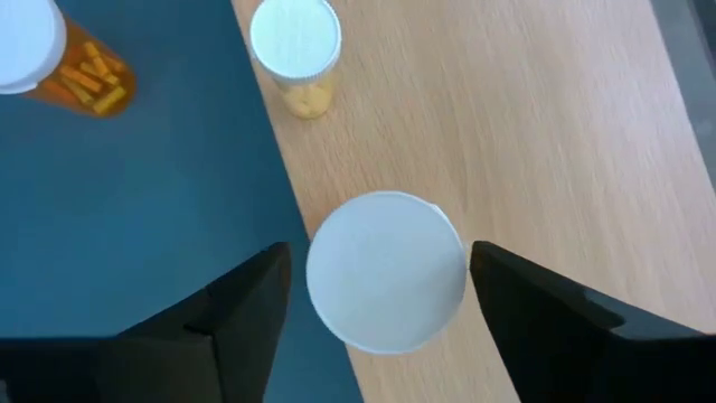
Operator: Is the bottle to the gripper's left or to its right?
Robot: left
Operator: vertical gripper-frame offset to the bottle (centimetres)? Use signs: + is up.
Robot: 5.9
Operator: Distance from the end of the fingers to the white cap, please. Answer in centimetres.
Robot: 0.7
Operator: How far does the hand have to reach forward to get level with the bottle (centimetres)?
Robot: 2.2
